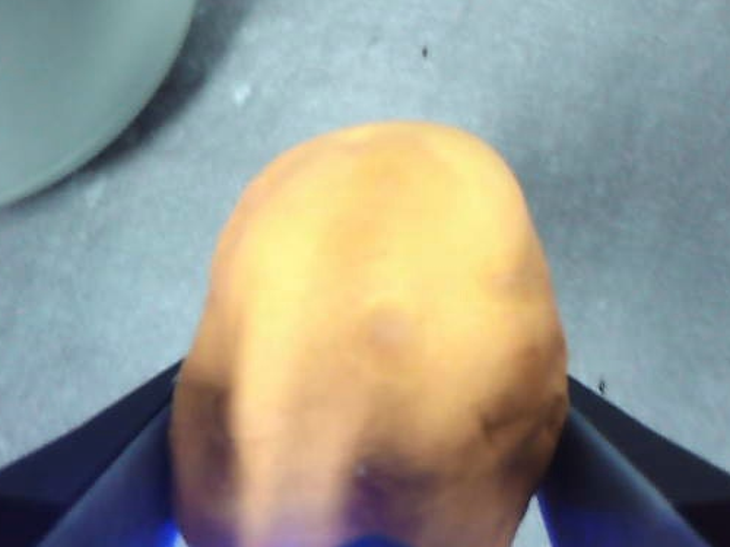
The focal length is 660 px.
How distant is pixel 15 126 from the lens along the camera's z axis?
23.4cm

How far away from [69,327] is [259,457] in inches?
9.80

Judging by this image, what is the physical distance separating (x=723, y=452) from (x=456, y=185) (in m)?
0.234

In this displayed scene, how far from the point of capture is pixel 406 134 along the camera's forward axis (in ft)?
0.323

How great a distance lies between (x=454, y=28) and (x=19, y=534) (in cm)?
28.1

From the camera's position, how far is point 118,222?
30.4cm

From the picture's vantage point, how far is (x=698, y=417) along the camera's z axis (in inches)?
10.65

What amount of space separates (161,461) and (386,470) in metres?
0.043

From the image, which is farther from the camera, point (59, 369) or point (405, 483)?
point (59, 369)

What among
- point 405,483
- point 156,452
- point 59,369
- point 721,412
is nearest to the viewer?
point 405,483

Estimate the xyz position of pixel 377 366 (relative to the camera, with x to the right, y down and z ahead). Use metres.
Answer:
(0.002, 0.011, 0.080)

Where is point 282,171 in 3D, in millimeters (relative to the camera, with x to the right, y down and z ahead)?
(-12, -15, 97)

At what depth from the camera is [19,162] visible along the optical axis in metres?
0.252

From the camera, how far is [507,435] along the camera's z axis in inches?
3.38

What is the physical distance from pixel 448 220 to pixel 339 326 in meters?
0.022

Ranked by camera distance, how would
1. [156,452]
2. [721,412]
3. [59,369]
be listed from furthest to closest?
1. [59,369]
2. [721,412]
3. [156,452]

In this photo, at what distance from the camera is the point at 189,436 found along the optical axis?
94 mm

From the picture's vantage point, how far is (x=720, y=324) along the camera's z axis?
0.274 metres

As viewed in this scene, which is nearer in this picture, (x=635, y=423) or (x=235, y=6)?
(x=635, y=423)

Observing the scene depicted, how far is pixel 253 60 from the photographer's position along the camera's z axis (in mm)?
308

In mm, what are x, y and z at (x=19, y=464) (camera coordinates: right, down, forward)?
(-45, 25, 87)

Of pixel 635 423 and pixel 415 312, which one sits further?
pixel 635 423

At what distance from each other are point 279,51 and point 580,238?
0.162m
